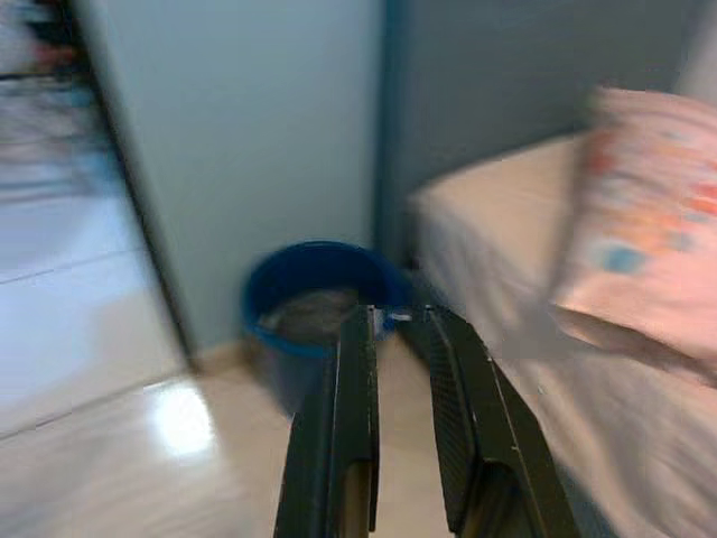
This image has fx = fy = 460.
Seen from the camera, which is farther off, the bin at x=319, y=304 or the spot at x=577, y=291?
The bin at x=319, y=304
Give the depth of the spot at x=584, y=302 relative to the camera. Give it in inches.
Roughly 20.8 in
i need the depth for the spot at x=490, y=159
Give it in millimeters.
Roughly 940 mm
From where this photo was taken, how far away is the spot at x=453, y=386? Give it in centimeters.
Roughly 8.0 cm
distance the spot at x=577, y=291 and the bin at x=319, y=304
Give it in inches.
Roughly 21.2 in
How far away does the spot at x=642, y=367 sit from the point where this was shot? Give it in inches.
Roughly 21.5 in
